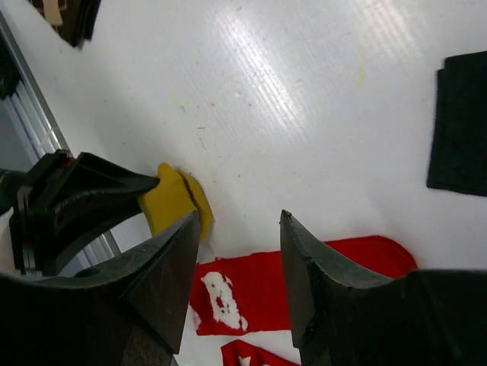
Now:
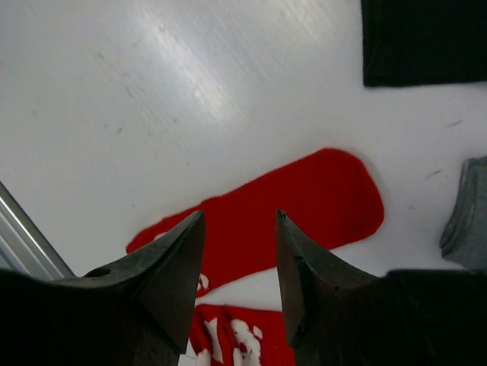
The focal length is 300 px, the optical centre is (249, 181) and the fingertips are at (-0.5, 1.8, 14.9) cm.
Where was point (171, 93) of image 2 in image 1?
[239, 152]
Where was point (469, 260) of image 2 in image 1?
out of view
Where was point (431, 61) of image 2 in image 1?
out of view
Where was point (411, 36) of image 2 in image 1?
[486, 150]
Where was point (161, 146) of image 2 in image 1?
[224, 195]
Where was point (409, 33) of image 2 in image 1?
[483, 146]
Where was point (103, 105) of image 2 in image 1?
[179, 150]
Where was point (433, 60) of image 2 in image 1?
out of view
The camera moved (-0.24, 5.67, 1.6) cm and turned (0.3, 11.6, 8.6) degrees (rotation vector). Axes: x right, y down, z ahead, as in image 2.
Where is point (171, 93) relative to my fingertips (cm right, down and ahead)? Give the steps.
Match in image 1: (239, 152)
Lens distortion: small
Without the rotation = (239, 152) rotated by (-0.3, -11.6, -8.6) degrees = (173, 159)
Shift in y = 159 − 93 = 66 px
Pixels from centre = 159 − 181 = -22 px
Depth = (focal length × move down − pixels from centre × move ahead) / shift = (300 × 5.67 − (-22) × 1.6) / 66 = (1701 − (-35.2)) / 66 = 1736.2 / 66 = 26.3 cm
Right of the camera = (x − centre x) × depth / focal length = (171 − 249) × 26.3 / 300 = -6.8 cm
Down from the camera = (y − centre y) × depth / focal length = (93 − 181) × 26.3 / 300 = -7.7 cm
From the fingertips = (right, down, depth) − fingertips = (-6.8, -7.7, 26.3) − (-0.5, 1.8, 14.9) = (-6.3, -9.5, 11.4) cm
Would closing now pinch that exact spot? no
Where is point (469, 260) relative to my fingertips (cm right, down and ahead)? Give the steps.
Match in image 1: out of view, so can't triangulate
Estimated depth ≈ 21.0 cm
Right of the camera ≈ 15.6 cm
Down from the camera ≈ 5.6 cm
From the fingertips = (right, down, depth) − fingertips = (15.6, 5.6, 21.0) − (-0.5, 1.8, 14.9) = (16.1, 3.8, 6.1) cm
Would closing now pinch that exact spot? no
